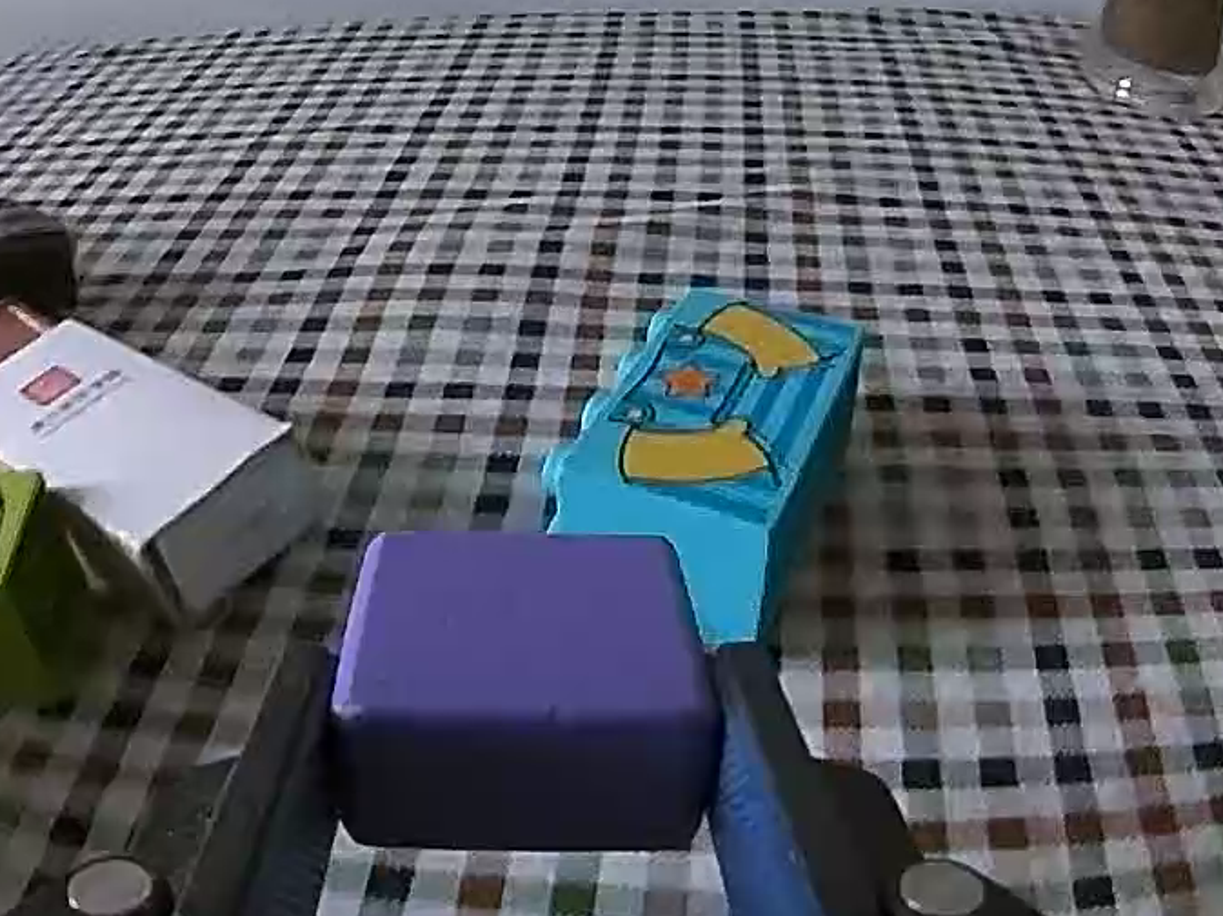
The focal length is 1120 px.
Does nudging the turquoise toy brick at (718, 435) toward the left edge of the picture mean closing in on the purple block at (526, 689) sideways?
yes
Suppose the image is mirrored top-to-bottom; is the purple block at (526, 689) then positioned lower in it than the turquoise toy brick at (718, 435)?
no
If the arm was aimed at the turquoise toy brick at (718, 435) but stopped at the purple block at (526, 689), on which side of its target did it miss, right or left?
left
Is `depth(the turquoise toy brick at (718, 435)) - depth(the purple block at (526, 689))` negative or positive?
positive
